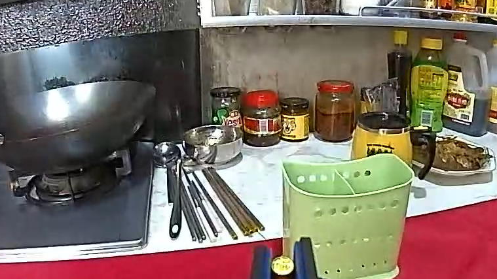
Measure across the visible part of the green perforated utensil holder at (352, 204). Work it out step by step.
Physical size ≈ 13.6 cm
Edge pixels: (283, 220), (404, 220)
Apparent size = 404 - 283 = 121 px
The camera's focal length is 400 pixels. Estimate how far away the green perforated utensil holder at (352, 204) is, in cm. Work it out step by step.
Distance = focal length × physical size / apparent size = 400 × 13.6 / 121 = 45.0 cm
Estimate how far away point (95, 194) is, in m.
0.650
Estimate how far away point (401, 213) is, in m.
0.433
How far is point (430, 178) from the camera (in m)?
0.738
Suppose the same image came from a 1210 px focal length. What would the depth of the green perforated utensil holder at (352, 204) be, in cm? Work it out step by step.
Distance = focal length × physical size / apparent size = 1210 × 13.6 / 121 = 136.0 cm
